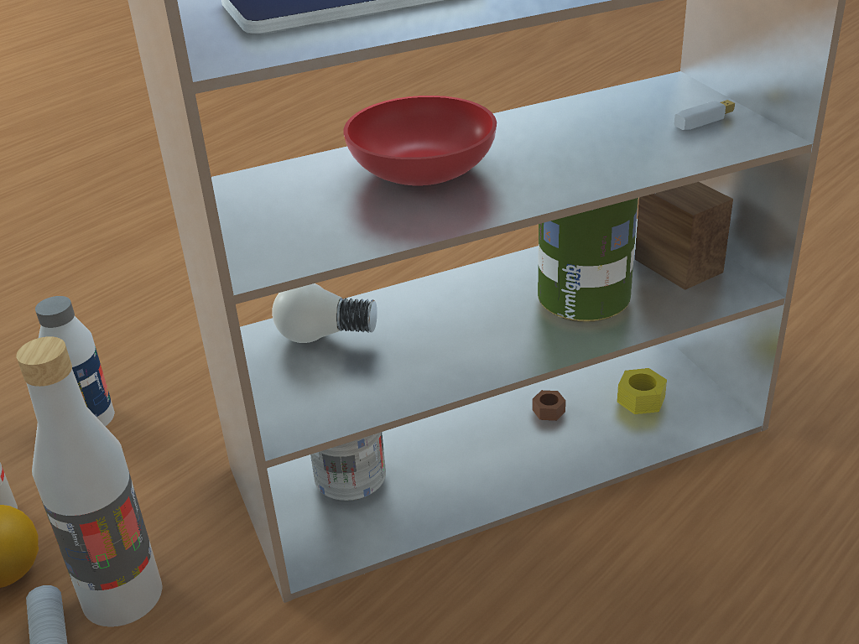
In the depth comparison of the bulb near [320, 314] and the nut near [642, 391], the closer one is the bulb.
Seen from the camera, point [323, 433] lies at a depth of 27.8 inches.
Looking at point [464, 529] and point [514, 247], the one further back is point [514, 247].
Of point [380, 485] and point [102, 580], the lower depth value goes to point [102, 580].
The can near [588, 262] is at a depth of 30.0 inches.
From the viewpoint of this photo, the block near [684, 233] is 31.7 inches away.
